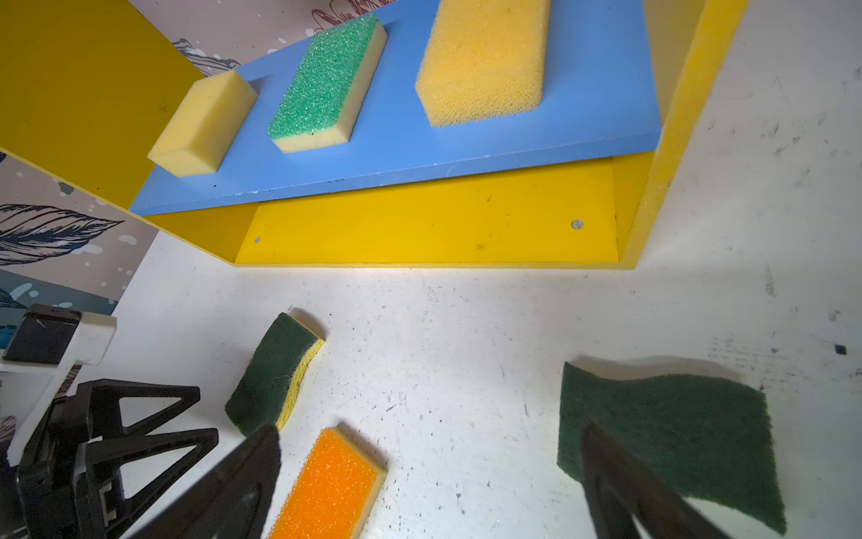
1. Should a stitched panorama frame go on the left or right edge to reveal more space on the side of the gripper opposite the orange-topped sponge located at <339, 481>?
right
2. If the green-topped sponge located at <321, 103> were mistakenly moved to exactly where the wavy dark-green-on-yellow sponge located at <692, 423> is, would it shift to the right or left?
right
3. Panning which way, left or right, would be sensible if you want the wavy dark-green-on-yellow sponge located at <692, 423> centred in the shot?
right
